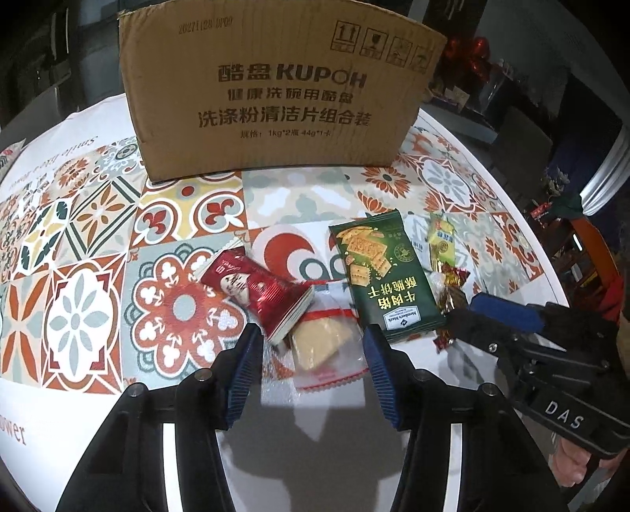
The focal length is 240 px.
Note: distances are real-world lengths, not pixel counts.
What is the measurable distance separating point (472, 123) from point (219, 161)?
2879 millimetres

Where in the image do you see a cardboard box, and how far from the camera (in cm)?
(275,91), 13.2 cm

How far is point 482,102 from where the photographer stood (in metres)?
1.873

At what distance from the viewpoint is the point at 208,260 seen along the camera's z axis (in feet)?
0.428

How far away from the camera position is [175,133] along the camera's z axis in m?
0.136

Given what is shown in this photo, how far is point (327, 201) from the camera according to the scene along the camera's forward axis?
187mm

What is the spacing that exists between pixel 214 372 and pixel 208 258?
0.087 metres

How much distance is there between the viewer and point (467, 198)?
236 millimetres

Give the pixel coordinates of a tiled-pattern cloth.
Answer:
(79, 244)

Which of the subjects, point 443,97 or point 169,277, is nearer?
point 169,277

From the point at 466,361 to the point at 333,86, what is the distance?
0.709ft

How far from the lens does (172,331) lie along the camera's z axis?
0.118 m

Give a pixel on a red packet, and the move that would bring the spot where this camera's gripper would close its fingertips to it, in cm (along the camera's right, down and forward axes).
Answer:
(259, 295), offset (-2.6, -2.1, -1.3)

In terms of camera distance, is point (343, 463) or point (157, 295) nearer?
point (343, 463)

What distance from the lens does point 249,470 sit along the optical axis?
0.287 ft

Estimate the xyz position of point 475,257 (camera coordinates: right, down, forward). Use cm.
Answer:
(15.2, -1.0, 18.8)

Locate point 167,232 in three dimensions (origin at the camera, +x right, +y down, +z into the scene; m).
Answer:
(-0.102, -0.025, 0.150)

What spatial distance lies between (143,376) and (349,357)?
116 mm

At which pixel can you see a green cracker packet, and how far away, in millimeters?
(384, 275), 138 millimeters

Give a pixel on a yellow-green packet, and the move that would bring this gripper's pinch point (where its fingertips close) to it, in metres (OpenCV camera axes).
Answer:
(440, 244), offset (0.104, -0.053, 0.045)

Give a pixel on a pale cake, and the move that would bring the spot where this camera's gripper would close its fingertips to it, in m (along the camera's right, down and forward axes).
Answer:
[321, 340], offset (0.005, 0.002, -0.013)

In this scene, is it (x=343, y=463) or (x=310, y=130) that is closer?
(x=343, y=463)

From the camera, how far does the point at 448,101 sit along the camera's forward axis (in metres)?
1.635
